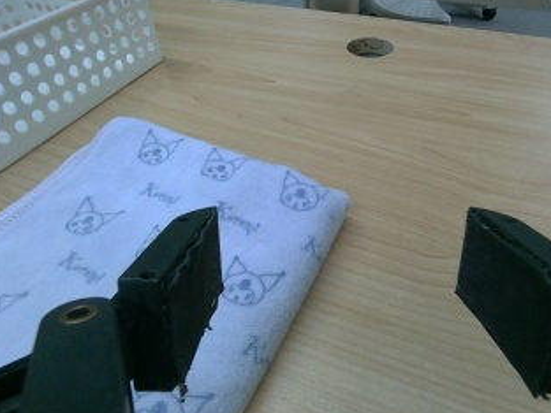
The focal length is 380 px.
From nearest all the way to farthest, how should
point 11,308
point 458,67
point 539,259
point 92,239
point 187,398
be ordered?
point 539,259
point 187,398
point 11,308
point 92,239
point 458,67

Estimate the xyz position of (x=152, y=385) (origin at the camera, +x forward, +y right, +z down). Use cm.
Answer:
(7.3, -2.3, 3.4)

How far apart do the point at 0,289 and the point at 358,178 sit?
0.21 metres

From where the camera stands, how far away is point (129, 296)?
6.9cm

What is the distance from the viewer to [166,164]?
24.2 centimetres

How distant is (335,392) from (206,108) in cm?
25.7

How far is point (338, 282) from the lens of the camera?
0.20 meters

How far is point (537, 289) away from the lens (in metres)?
0.07

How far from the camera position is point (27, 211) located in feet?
0.74

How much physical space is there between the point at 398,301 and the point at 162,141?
17.4 cm

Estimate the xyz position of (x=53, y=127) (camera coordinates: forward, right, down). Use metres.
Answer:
(0.324, -0.178, -0.064)

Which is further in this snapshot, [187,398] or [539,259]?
[187,398]

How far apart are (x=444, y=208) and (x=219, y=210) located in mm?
137

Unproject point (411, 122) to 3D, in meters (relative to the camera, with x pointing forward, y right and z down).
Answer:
(0.298, 0.109, -0.068)

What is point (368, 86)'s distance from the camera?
34.1 cm

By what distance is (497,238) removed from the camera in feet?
0.26

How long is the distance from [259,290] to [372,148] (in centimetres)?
15.4

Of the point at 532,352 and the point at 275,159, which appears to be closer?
the point at 532,352

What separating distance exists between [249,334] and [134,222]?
95mm

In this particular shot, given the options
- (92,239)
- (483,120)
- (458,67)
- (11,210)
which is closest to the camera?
(92,239)

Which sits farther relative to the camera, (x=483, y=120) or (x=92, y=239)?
(x=483, y=120)

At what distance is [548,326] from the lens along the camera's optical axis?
6.4cm

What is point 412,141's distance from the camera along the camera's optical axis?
28.0 cm
